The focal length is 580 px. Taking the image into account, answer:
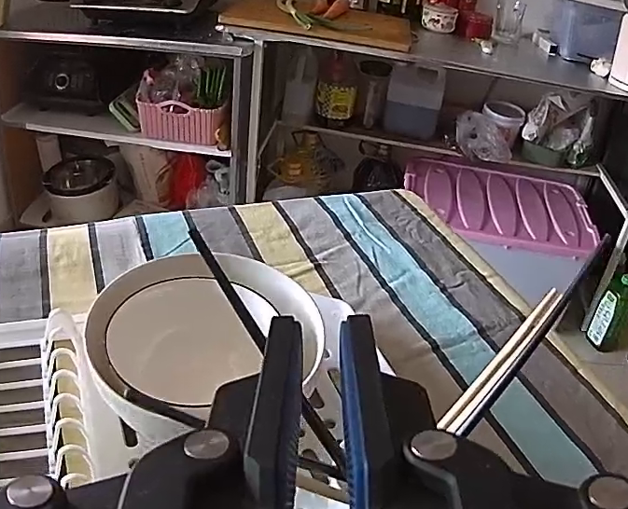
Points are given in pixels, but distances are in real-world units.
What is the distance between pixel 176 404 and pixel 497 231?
1183mm

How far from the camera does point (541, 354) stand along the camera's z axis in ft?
1.568

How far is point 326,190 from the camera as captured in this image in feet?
5.641

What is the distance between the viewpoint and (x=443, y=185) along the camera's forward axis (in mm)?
1526

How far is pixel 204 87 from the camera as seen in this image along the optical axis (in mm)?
1324

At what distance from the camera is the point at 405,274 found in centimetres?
56.0

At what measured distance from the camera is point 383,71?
1551 mm

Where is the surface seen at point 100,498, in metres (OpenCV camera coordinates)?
(-0.031, 0.037, 0.075)

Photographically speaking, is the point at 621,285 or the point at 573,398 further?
the point at 621,285

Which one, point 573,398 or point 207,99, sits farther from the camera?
point 207,99

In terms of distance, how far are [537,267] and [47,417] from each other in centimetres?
125.5

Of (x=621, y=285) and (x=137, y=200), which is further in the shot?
(x=137, y=200)

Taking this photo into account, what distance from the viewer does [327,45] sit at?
3.843 ft

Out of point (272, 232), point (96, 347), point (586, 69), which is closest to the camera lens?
point (96, 347)

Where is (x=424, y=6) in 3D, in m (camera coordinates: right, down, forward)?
(0.300, -0.670, 1.433)

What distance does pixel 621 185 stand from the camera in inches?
56.77

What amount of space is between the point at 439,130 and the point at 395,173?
0.611 feet

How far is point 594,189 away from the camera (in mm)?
1564

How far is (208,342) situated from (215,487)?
12.12 inches

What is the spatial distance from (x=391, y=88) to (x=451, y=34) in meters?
0.228

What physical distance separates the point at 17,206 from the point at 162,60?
25.85 inches

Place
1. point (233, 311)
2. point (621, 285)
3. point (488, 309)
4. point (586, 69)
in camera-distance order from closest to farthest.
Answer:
point (233, 311), point (488, 309), point (586, 69), point (621, 285)

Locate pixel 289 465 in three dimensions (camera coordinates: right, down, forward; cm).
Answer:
(-0.4, 3.2, 8.3)
